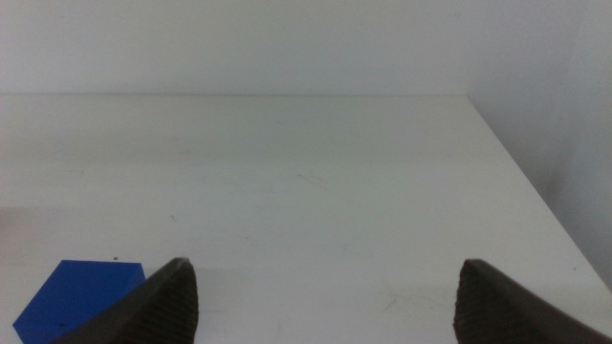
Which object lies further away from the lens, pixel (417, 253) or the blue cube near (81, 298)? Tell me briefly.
Pixel (417, 253).
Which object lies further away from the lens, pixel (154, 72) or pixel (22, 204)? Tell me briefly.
Pixel (154, 72).
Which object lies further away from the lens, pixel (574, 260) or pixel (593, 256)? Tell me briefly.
Pixel (593, 256).
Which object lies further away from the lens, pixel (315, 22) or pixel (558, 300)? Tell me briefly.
Pixel (315, 22).
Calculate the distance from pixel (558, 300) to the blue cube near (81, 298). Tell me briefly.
Best guess: 30.7 cm.
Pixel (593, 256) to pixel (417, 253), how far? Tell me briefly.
Somewhere around 33.0 cm.
